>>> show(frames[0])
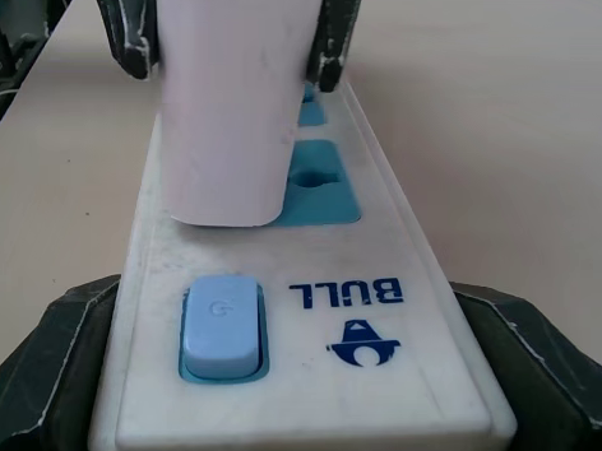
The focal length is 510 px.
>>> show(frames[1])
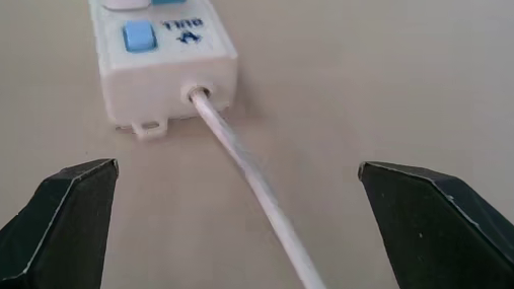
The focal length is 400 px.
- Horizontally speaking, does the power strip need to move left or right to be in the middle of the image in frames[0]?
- Left
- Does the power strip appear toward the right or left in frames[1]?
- Left
